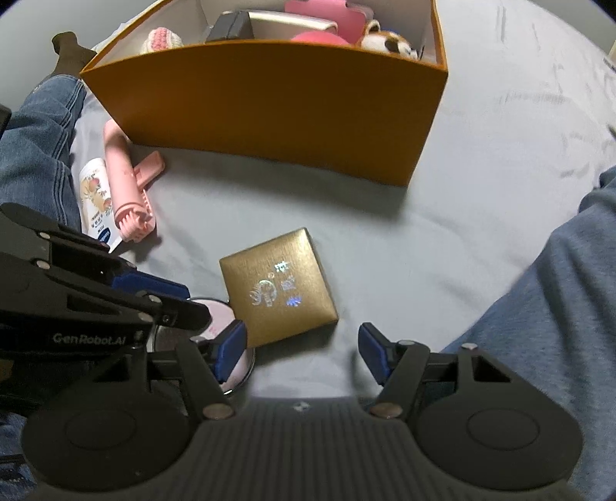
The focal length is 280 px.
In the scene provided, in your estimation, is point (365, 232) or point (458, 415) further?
point (365, 232)

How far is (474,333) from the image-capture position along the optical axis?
180 millimetres

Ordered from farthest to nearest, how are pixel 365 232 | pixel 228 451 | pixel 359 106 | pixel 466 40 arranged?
pixel 466 40 > pixel 365 232 > pixel 359 106 > pixel 228 451

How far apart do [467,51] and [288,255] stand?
0.416 meters

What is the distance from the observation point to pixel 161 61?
154 millimetres

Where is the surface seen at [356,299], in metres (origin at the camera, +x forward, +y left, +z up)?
(0.207, -0.040, -0.032)

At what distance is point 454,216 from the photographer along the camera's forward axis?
0.216 metres

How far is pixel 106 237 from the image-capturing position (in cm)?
23.1

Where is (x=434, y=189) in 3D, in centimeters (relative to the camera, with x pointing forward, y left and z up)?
(22.7, -11.5, 5.8)

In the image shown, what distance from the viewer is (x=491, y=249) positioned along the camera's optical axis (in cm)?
20.2

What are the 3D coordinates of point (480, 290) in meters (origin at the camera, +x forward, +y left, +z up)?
(0.194, -0.141, -0.027)

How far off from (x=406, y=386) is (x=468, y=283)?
16.9 cm

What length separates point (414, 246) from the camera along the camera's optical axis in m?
0.214

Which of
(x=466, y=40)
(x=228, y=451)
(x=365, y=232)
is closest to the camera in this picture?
(x=228, y=451)

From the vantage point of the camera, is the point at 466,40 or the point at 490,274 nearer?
the point at 490,274

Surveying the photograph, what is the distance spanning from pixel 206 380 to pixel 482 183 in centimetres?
26.7

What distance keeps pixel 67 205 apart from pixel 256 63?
0.242 metres

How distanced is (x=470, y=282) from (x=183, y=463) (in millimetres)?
223

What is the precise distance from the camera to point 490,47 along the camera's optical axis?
30.0cm

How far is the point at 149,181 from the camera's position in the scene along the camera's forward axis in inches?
10.05

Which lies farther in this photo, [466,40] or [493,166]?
[466,40]

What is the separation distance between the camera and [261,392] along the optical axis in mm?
191

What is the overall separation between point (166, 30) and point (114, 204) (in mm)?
197
